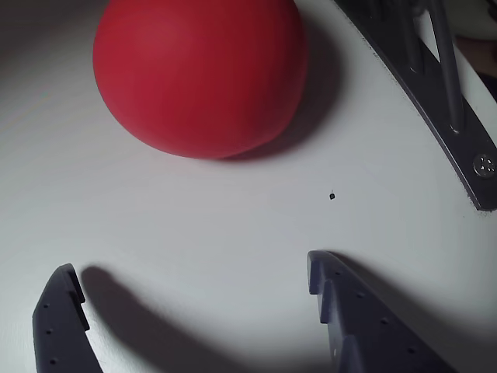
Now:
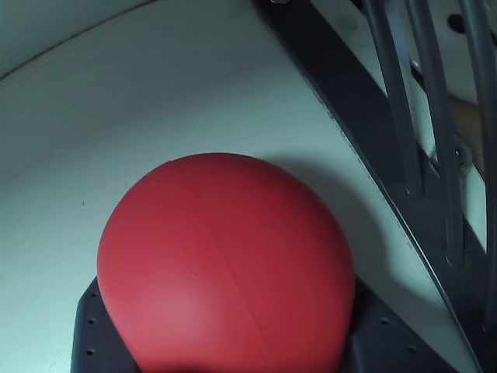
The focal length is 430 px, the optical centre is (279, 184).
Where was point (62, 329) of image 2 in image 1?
[87, 161]
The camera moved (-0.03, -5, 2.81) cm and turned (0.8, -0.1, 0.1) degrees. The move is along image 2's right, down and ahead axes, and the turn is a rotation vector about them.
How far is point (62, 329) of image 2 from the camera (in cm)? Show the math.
Same point in image 1: (87, 161)
Lens distortion: too large to triangulate
Depth ≈ 10.6 cm
